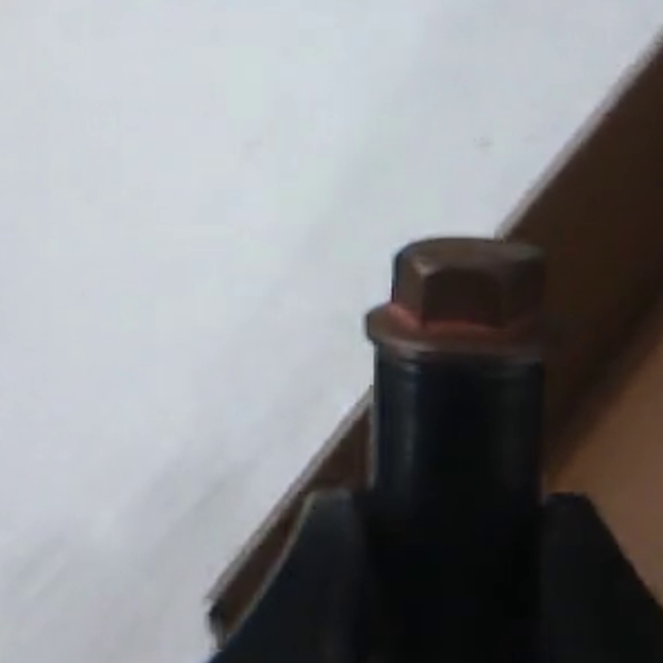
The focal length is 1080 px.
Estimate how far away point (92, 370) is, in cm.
34.7
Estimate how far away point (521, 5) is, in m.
0.323
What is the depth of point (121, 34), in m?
0.461
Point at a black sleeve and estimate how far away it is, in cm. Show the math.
Pixel: (454, 475)
Opposite edges: (371, 549), (538, 553)
Apparent span = sqrt((538 - 371)^2 + (553 - 549)^2) = 167 px
True span ≈ 1.6 cm
Depth = focal length * true span / apparent span = 1080 * 1.6 / 167 = 10.3 cm
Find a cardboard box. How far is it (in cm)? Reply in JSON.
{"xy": [610, 221], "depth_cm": 23.5}
